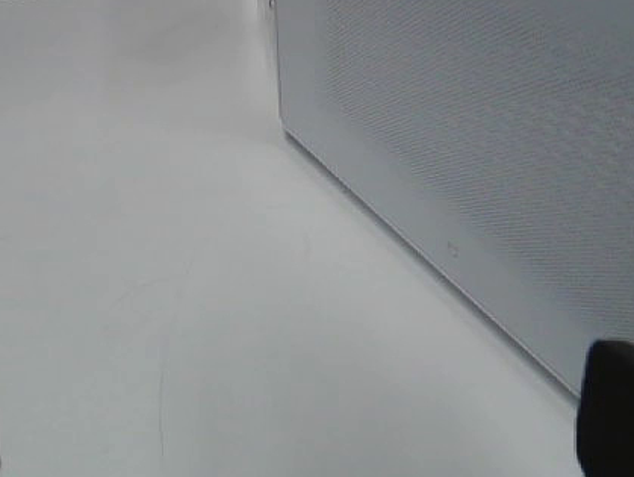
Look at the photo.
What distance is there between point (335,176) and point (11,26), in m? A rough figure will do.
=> Roughly 0.34 m in a straight line.
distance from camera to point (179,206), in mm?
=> It's about 497 mm away.
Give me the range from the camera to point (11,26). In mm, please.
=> Approximately 643 mm.
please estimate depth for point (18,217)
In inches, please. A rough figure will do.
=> The depth is 19 in.
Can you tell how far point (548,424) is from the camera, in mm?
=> Around 388 mm.
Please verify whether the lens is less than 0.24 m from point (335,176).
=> nope
